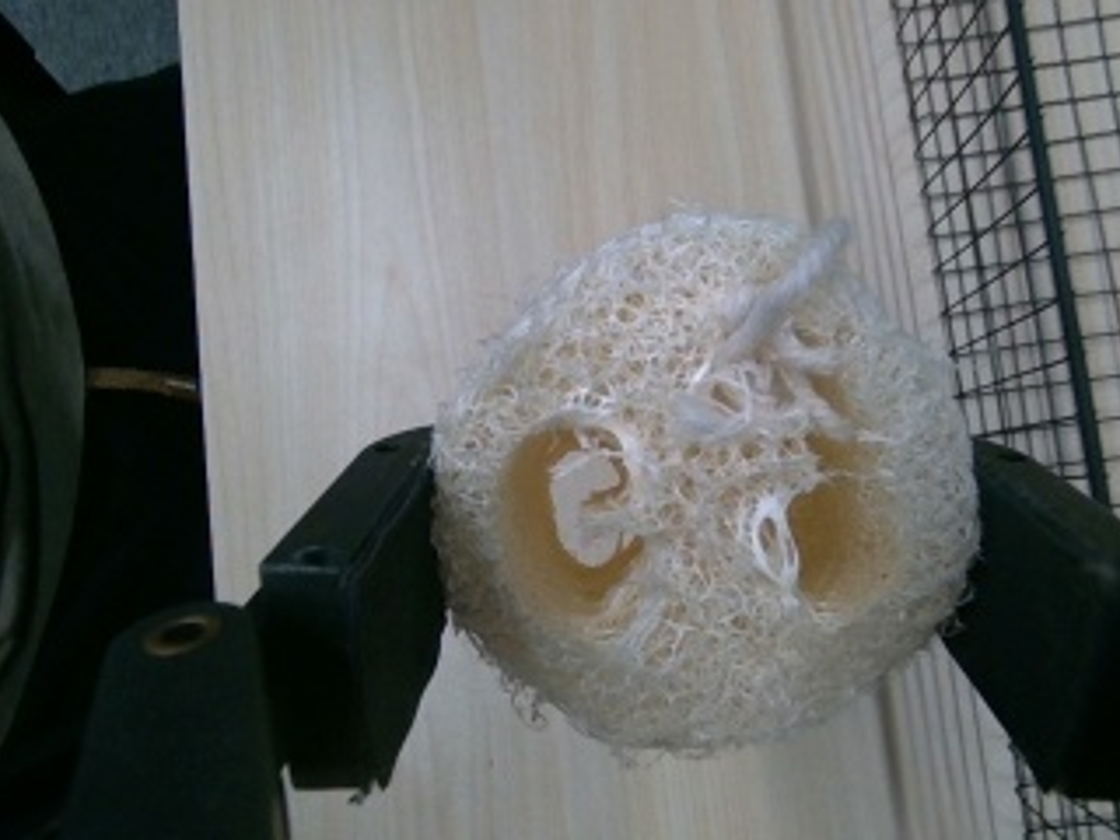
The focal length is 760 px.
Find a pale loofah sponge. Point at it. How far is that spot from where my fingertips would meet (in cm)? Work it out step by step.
Where the fingertips would meet: at (670, 478), depth ≈ 11.2 cm
Pale loofah sponge: at (708, 526), depth ≈ 7.2 cm
Ahead = object depth - fingertip depth = 7.2 - 11.2 = -4.0 cm
Right of the fingertips ≈ 0.0 cm
Down from the fingertips ≈ 0.2 cm
Straight-line distance = sqrt(ahead^2 + right^2 + down^2) = sqrt((-4.0)^2 + 0.0^2 + 0.2^2) = 4.0 cm
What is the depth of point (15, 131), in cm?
36.7
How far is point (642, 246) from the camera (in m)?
0.076
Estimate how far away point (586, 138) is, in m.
0.257
